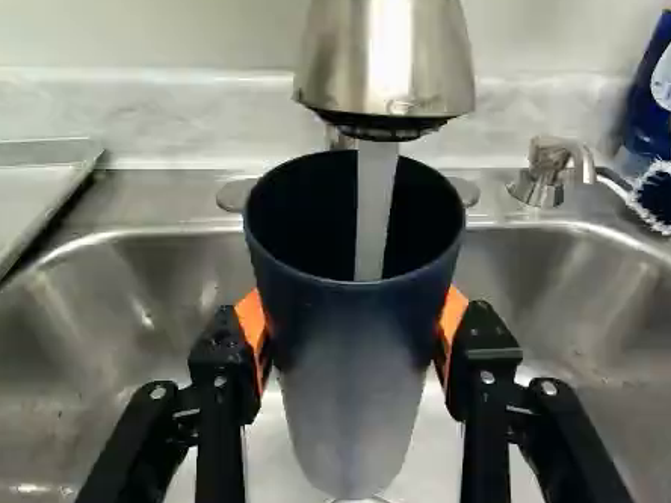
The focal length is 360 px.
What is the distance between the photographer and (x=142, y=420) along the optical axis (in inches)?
4.60

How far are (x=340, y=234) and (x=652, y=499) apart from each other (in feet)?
1.252

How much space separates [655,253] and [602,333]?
97mm

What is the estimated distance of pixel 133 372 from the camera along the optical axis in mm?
376

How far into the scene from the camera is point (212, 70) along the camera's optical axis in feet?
1.221

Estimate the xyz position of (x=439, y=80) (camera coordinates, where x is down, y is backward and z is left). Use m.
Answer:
(-0.043, -0.086, -0.026)

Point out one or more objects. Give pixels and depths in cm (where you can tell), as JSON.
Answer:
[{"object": "faucet", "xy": [390, 27], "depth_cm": 8.5}, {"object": "cup", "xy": [351, 399]}, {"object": "small metal soap pump", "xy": [540, 175], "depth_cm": 34.9}]

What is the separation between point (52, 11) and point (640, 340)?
0.635 m

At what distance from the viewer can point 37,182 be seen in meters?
0.368

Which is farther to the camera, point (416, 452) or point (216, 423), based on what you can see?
point (416, 452)

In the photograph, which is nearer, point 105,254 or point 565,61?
point 105,254

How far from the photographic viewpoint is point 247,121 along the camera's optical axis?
1.274 ft

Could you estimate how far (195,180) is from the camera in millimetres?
384

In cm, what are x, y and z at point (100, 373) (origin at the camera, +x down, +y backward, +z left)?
(11.1, -35.0, 21.6)

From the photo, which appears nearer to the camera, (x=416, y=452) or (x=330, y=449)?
(x=330, y=449)

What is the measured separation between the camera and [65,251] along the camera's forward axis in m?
0.306

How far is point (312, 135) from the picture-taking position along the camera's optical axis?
0.400m

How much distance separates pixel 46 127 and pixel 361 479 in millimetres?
449
